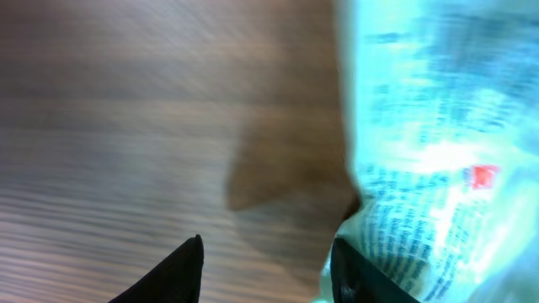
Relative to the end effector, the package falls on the right.
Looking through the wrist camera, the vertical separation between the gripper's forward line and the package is 6 centimeters up.
